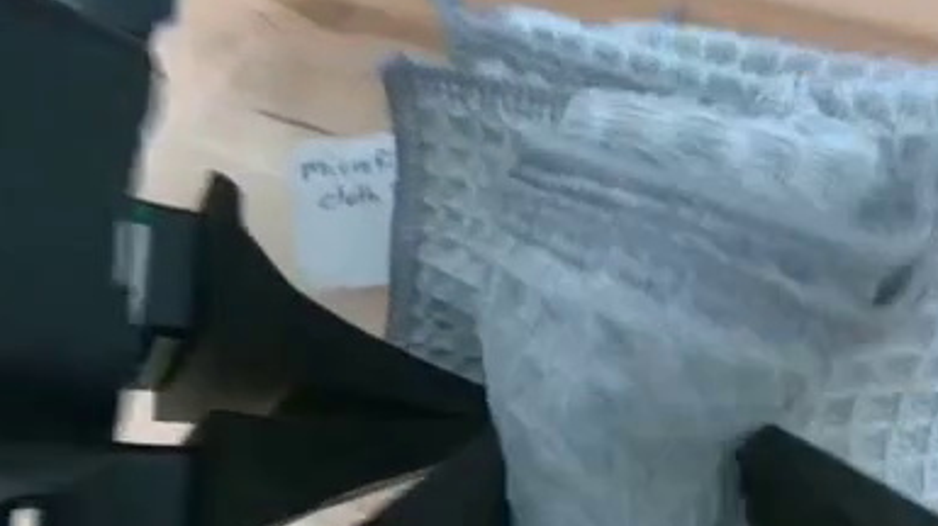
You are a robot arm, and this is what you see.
Up or down, and how much, to bring the fingers in line with the towel at (654, 366) in the wrist camera picture? Measure in millimetres.
up: 15 mm
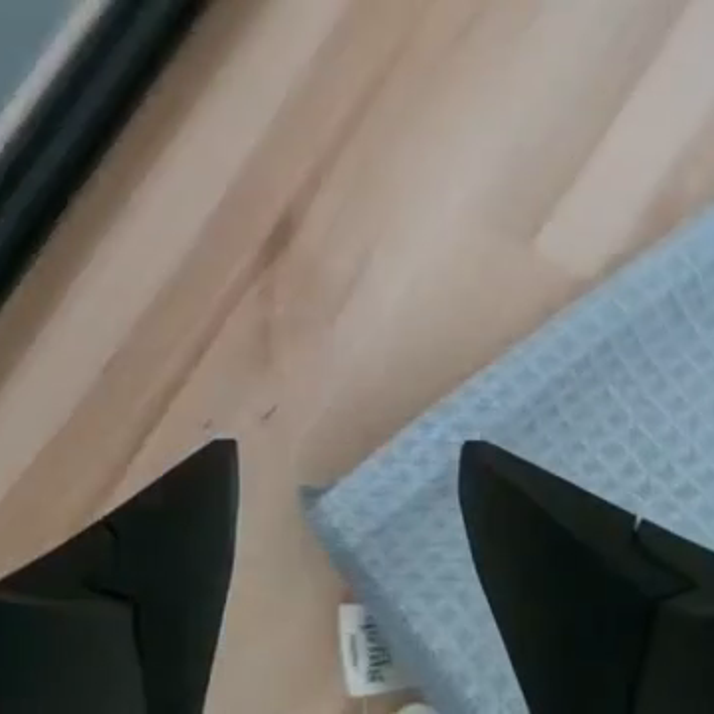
Up or down, and how much, to bring the fingers in line with the small white tag at (371, 649) in the wrist camera picture? Measure in millimetres.
down: 89 mm
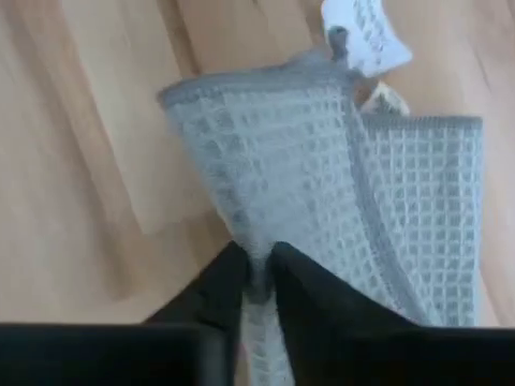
Up or down, and how much, to bring the fingers in line with the light grey-blue ribbed microfiber towel at (321, 183) in the wrist camera picture? Measure in millimetres.
up: 12 mm
